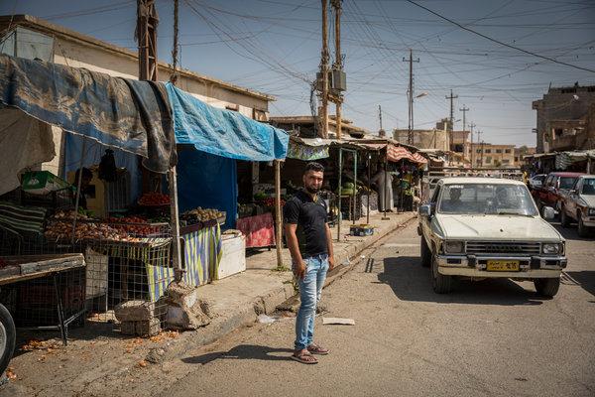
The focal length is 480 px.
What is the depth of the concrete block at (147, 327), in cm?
534.4
